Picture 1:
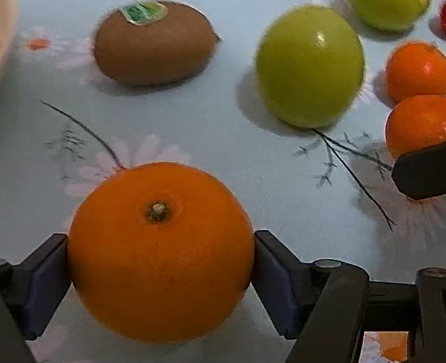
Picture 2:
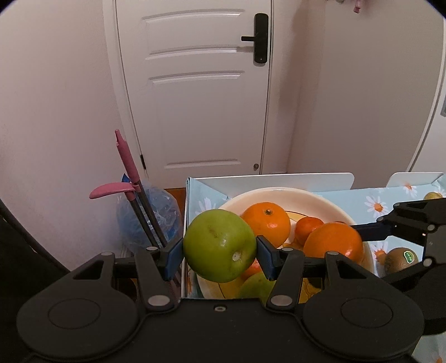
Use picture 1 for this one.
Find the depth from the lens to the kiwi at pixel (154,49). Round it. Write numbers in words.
nine inches
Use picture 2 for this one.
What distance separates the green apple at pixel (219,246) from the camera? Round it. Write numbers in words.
five inches
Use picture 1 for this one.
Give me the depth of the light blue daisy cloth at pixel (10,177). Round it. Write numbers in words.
nine inches
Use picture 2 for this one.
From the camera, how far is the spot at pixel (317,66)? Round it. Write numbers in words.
thirty-one inches
